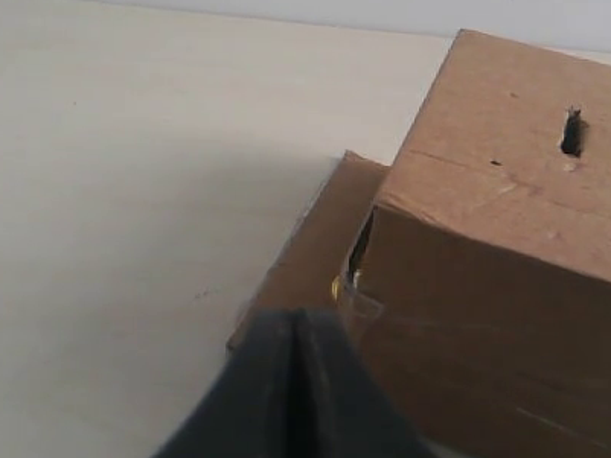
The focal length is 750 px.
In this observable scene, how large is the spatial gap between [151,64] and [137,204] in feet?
0.589

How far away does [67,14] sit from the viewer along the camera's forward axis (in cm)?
63.0

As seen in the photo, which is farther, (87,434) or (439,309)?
(87,434)

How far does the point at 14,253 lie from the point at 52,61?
0.726ft

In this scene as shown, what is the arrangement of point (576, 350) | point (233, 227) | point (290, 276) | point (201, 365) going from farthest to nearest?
point (233, 227)
point (290, 276)
point (201, 365)
point (576, 350)

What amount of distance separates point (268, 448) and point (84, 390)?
27.6 centimetres

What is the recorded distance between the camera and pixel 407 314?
0.985 feet

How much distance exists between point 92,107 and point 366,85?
214 millimetres

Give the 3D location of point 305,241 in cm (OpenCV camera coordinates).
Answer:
(0.0, 0.7, 42.6)

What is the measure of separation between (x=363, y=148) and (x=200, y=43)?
189mm

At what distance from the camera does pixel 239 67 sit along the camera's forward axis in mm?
589

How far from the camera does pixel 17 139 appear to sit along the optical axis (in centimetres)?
47.7

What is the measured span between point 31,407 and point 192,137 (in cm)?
22.7

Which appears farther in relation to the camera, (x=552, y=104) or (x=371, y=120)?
(x=371, y=120)

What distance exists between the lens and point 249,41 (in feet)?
2.062

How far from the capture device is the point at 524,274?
27.4 cm

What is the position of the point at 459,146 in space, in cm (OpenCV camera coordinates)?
(6.6, -3.6, 32.3)

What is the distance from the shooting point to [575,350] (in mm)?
284

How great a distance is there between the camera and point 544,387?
0.977 feet

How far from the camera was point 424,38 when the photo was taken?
0.678 meters

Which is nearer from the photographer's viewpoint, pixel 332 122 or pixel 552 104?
pixel 552 104

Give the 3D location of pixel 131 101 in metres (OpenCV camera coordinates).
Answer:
(-0.125, -0.092, 0.530)

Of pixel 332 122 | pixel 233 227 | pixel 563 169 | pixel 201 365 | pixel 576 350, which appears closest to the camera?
pixel 576 350
